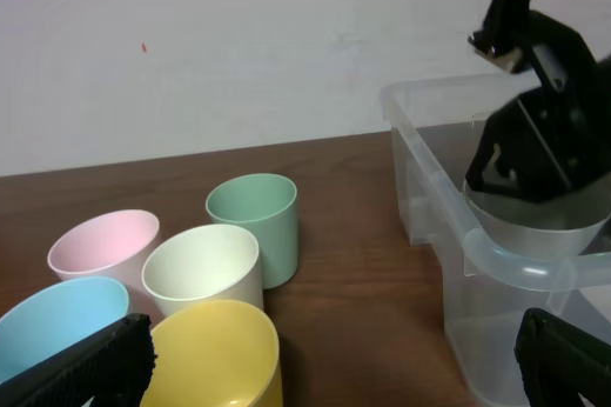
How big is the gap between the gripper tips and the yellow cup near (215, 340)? roughly 0.155 metres
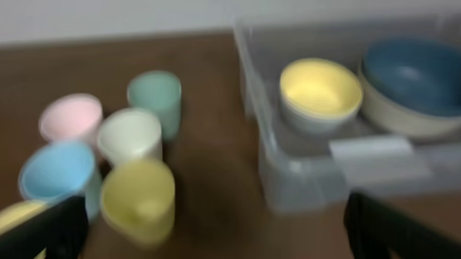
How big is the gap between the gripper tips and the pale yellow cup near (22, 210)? roughly 0.264 metres
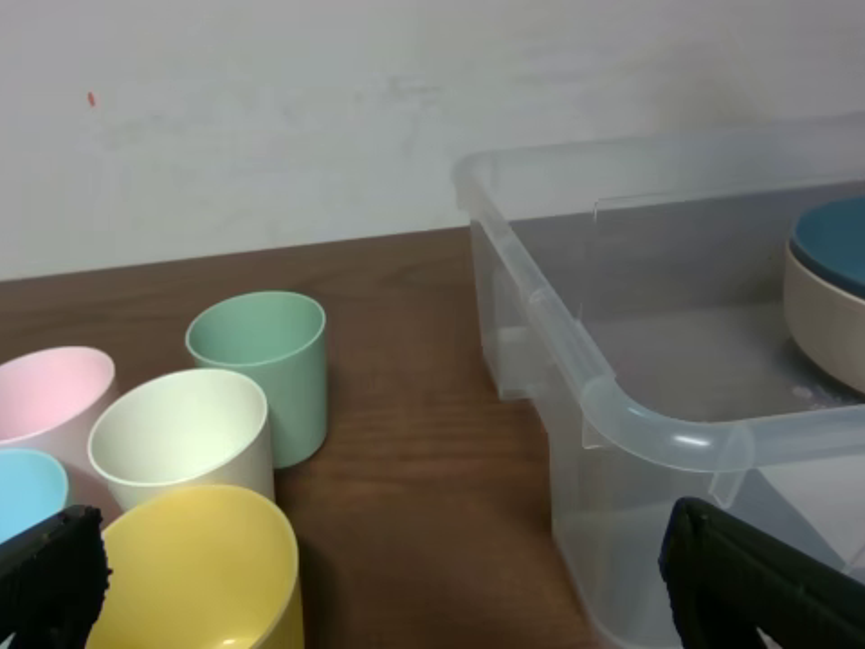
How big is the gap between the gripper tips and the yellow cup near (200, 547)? roughly 0.155 metres
